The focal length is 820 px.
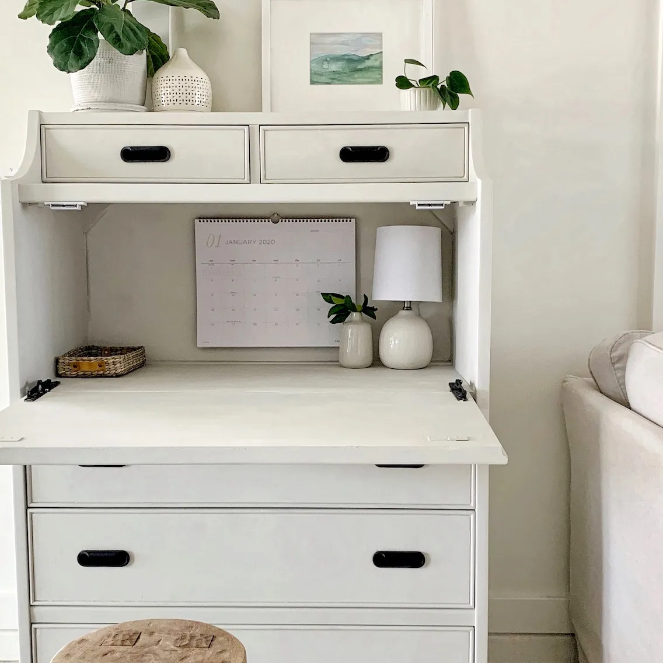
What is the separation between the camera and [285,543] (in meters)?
1.57

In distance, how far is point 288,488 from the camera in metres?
1.57

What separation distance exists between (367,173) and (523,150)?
1.72 feet

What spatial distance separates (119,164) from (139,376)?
52cm

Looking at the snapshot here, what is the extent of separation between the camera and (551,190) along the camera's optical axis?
211 cm

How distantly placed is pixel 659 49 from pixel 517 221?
0.54 metres

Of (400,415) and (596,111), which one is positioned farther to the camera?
(596,111)

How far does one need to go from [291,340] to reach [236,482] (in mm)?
660

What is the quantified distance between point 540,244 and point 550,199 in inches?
4.5

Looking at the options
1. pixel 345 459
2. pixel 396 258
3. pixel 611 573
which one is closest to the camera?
pixel 345 459

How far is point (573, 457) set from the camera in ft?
6.56

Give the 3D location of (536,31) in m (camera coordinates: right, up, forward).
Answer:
(0.51, 0.75, 2.08)

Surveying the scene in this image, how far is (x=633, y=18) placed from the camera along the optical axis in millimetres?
2064

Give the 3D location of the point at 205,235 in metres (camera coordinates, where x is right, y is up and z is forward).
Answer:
(-0.33, 0.25, 2.16)

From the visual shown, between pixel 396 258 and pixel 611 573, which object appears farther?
pixel 396 258

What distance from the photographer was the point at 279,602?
158 cm

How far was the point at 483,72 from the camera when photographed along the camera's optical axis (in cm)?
209

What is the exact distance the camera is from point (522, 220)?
6.93 feet

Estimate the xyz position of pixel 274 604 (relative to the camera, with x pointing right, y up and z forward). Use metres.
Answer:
(-0.11, -0.53, 1.58)

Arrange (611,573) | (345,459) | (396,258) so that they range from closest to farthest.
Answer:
1. (345,459)
2. (611,573)
3. (396,258)

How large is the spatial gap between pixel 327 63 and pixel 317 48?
0.05 m

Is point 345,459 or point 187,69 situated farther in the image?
point 187,69

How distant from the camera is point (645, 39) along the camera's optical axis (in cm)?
207
